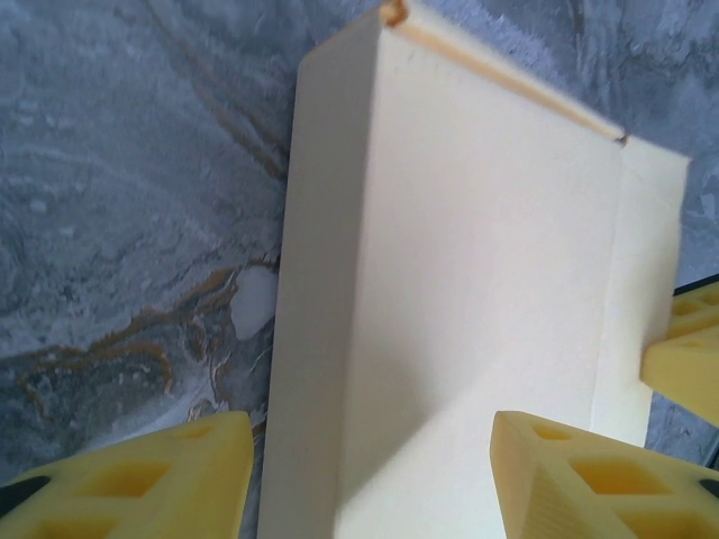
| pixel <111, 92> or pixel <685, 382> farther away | pixel <685, 382> |
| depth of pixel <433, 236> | 9.7 centimeters |
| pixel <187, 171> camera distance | 10.6 centimeters |
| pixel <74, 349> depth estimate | 9.4 centimeters |
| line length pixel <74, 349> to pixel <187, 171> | 4.7 centimeters |
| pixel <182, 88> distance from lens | 10.4 centimeters |
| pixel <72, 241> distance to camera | 9.3 centimeters |
